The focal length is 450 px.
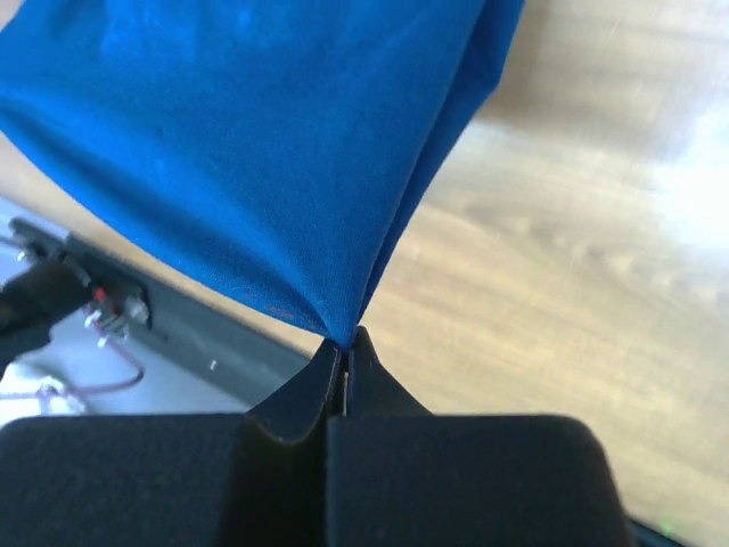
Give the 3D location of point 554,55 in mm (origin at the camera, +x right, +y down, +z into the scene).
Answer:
(78, -92, 184)

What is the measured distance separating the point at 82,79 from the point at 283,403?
0.169m

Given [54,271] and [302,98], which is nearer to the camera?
[302,98]

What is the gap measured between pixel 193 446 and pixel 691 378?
0.918 feet

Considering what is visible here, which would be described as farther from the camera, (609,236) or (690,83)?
(609,236)

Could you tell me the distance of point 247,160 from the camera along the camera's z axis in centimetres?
14.6

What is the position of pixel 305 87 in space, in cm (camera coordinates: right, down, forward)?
(-2.1, -6.5, 15.3)

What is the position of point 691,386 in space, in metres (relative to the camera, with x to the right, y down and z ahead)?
(0.176, 0.060, 0.239)

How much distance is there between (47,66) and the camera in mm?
186

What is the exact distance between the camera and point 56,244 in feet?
1.556

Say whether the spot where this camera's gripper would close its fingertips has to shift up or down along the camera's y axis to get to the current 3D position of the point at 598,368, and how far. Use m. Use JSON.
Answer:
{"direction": "down", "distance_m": 0.035}

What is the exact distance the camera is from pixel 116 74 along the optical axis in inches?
6.83

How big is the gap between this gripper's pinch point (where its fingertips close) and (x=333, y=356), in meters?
0.033

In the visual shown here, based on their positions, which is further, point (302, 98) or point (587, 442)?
point (302, 98)

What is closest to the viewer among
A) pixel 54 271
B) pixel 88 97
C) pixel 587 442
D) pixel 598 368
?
pixel 587 442

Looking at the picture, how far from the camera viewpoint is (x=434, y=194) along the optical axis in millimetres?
245

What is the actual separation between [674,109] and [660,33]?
0.098 feet

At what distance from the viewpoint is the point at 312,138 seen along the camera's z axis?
0.476 feet

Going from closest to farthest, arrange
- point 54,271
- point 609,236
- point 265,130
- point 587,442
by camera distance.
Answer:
point 587,442
point 265,130
point 609,236
point 54,271

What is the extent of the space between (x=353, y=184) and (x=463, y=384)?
222 millimetres

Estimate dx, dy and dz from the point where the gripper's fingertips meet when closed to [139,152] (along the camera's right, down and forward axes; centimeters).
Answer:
(-7.5, -6.3, 0.8)

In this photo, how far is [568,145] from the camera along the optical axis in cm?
20.1

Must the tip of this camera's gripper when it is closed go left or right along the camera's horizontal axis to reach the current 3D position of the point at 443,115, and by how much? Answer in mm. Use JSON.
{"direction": "right", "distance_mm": 33}

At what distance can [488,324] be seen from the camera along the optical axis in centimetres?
27.9

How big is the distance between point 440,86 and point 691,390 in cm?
21.8

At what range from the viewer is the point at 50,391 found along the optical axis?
0.671 meters

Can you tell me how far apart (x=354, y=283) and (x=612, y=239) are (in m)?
0.151
